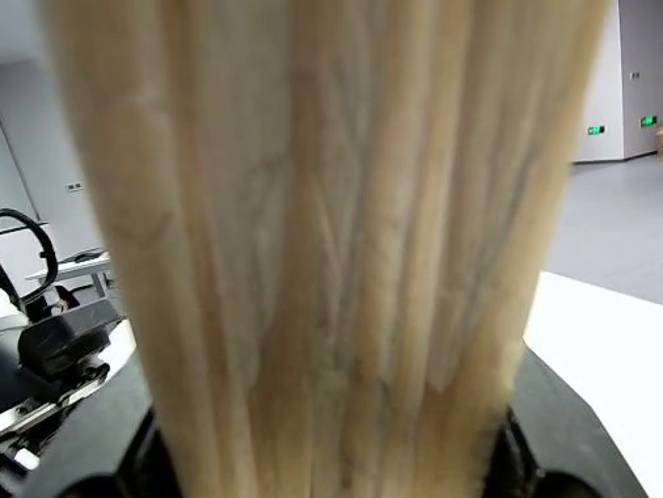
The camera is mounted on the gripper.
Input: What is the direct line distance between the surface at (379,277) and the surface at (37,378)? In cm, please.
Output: About 26.0 centimeters apart.
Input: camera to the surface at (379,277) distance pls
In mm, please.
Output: Roughly 48 millimeters.
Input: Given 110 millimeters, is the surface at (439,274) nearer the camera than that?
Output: Yes
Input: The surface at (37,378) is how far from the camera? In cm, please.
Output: About 22.5 centimeters from the camera.
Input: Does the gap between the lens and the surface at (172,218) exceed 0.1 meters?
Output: No
